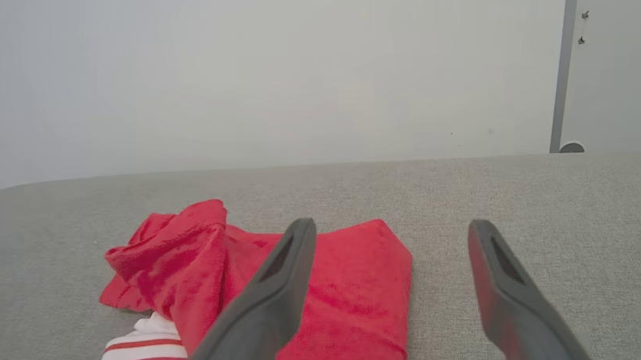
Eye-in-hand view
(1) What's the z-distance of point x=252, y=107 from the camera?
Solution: 73.2 cm
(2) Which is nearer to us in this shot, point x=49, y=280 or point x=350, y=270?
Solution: point x=350, y=270
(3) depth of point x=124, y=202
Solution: 50.8 cm
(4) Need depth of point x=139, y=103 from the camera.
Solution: 79.3 cm
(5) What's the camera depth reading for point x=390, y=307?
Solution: 23.0 cm
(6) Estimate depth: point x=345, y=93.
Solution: 67.2 cm
